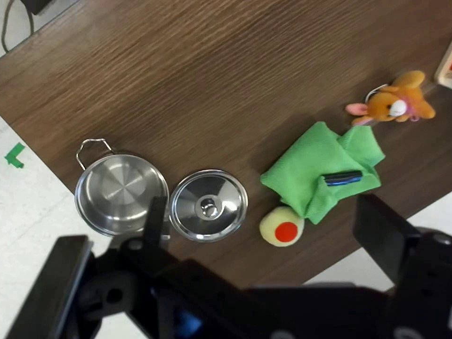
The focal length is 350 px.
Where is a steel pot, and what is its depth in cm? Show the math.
Position in the image: (120, 193)
Edges: (94, 230), (132, 154)
Size in pixels = √((132 − 94)² + (230 − 154)²) = 85 px
True size ≈ 9.9 cm
Distance from the camera = focal length × true size / size in pixels = 350 × 9.9 / 85 = 40.8 cm
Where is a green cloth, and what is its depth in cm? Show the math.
Position in the image: (318, 164)
Edges: (292, 208), (372, 129)
Size in pixels = √((372 − 292)² + (208 − 129)²) = 112 px
True size ≈ 13.3 cm
Distance from the camera = focal length × true size / size in pixels = 350 × 13.3 / 112 = 41.6 cm
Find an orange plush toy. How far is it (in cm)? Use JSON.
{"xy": [394, 103], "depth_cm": 37.6}
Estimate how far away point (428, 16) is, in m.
0.39
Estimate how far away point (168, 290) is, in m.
0.09
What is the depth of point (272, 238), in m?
0.44
